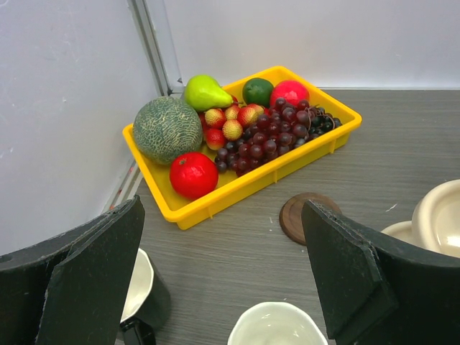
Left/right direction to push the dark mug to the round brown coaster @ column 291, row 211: right.
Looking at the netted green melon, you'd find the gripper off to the right in this shot.
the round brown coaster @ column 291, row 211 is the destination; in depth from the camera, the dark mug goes farther
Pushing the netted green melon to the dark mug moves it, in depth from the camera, closer
